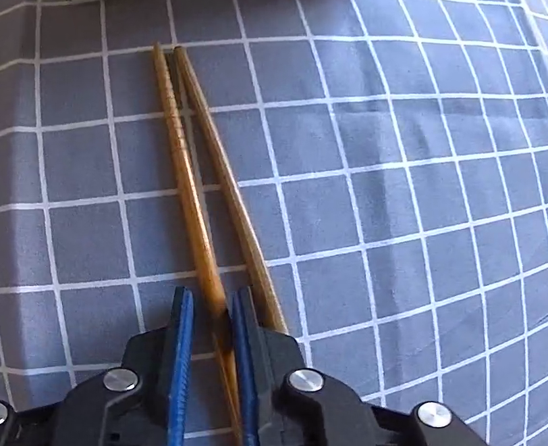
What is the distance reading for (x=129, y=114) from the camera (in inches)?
5.28

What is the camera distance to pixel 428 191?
0.157 m

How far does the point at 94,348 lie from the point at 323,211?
0.298 ft

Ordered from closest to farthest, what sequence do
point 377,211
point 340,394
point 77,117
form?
1. point 340,394
2. point 77,117
3. point 377,211

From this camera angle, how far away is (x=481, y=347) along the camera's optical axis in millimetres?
155

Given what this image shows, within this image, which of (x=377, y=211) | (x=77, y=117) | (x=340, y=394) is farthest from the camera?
(x=377, y=211)

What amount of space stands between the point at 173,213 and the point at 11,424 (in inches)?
3.41

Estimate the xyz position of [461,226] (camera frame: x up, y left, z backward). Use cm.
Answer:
(-0.2, -7.8, -15.9)

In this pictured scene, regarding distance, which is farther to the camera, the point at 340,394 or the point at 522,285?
the point at 522,285

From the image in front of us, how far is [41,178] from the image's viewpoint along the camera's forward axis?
0.408 ft

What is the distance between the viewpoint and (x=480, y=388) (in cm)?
15.3

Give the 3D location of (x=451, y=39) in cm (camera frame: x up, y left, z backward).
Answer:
(8.5, -8.8, -17.2)

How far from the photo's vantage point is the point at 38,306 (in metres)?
0.119

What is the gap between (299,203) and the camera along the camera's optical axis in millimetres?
144

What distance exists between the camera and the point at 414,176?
15.6cm

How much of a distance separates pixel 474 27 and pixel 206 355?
19.5 centimetres

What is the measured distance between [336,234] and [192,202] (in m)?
0.051

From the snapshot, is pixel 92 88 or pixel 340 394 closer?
pixel 340 394

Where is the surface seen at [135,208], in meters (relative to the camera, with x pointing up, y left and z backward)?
(0.005, 0.045, -0.131)

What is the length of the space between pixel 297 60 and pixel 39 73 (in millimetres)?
98

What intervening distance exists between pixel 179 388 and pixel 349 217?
0.090m

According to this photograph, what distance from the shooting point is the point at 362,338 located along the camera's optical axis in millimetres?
143
